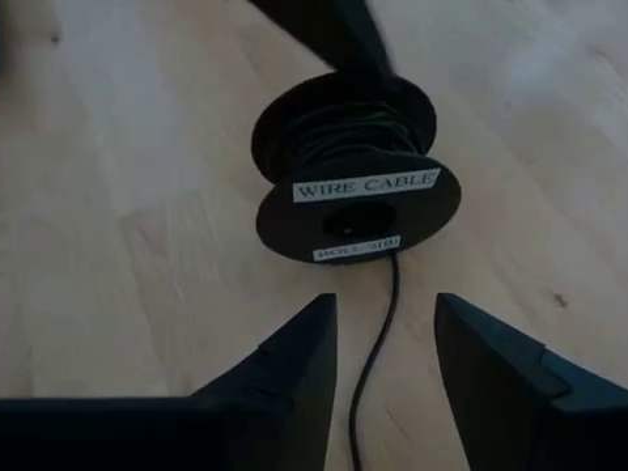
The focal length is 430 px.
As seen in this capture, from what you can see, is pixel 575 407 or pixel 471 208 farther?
pixel 471 208

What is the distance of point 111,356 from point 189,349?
0.03m

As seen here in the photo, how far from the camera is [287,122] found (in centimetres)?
12.9

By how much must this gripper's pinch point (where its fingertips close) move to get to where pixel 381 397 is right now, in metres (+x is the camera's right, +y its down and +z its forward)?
(0.005, 0.039, 0.043)

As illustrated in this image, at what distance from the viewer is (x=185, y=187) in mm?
200

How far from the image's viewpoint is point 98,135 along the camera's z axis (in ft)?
0.72

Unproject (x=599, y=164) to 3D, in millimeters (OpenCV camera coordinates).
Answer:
(135, -34, 189)

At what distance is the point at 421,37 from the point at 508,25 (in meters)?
0.05

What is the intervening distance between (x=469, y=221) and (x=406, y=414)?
0.276 ft

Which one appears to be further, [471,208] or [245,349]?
[471,208]

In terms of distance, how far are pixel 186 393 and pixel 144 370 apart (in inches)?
0.73

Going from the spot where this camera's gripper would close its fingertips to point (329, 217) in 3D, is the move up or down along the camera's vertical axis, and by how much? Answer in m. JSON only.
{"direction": "up", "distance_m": 0.024}

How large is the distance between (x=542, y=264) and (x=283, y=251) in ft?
0.35

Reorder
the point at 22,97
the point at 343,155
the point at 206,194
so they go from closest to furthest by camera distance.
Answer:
the point at 343,155 → the point at 206,194 → the point at 22,97

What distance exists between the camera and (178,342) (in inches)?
6.55

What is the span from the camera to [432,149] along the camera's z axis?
0.656 ft

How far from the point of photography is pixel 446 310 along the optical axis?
0.09 m

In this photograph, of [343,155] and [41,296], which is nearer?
[343,155]

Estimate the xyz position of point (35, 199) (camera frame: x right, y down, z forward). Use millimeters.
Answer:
(-125, -16, 202)

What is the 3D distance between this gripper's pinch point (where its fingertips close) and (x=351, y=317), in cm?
5.9

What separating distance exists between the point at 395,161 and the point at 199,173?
11.2 centimetres

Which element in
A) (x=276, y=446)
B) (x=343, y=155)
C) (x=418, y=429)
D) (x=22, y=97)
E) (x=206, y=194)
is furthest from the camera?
(x=22, y=97)

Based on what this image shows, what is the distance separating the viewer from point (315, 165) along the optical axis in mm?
119

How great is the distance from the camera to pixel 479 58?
0.23m

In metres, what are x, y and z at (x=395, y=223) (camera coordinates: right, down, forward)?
(0.028, -0.004, 0.143)

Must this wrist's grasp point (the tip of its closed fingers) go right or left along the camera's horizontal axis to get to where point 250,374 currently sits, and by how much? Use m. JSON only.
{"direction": "left", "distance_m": 0.029}

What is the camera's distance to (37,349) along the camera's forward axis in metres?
0.17
